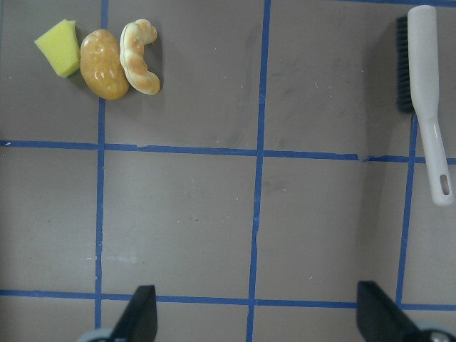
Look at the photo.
How far does the camera sit from the brush handle at <432, 145>?

about 0.446 meters

how much left or right till im lined up with the brush handle at <432, 145>

0.260 meters to the right

